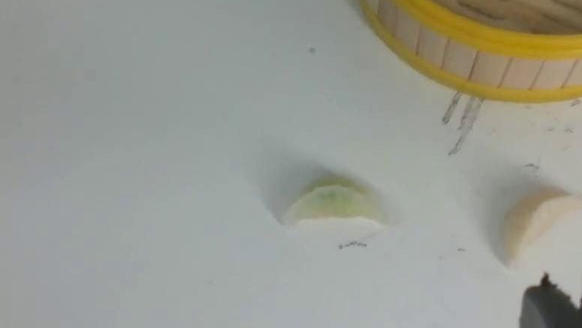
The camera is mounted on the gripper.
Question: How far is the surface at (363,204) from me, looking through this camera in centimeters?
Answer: 39.8 cm

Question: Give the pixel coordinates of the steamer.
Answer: (520,43)

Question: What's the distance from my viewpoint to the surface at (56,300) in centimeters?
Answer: 40.7 cm

